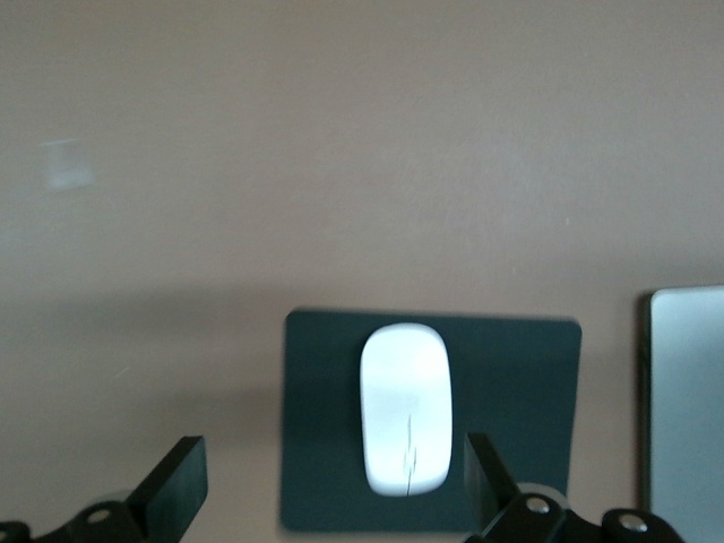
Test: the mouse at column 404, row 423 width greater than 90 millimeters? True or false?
false
